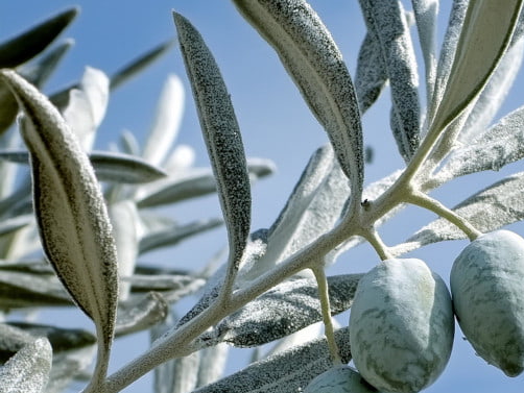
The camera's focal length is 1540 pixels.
the olive branch stem at pixel (327,313) longest visible dimension (inches): 0.7
the olive leaf at pixel (218,140) end-to-end length (inches): 1.9
the olive leaf at pixel (218,140) distance from lens (inches): 10.6
the olive leaf at pixel (218,140) to the olive branch stem at pixel (327,313) dist (inches): 1.4
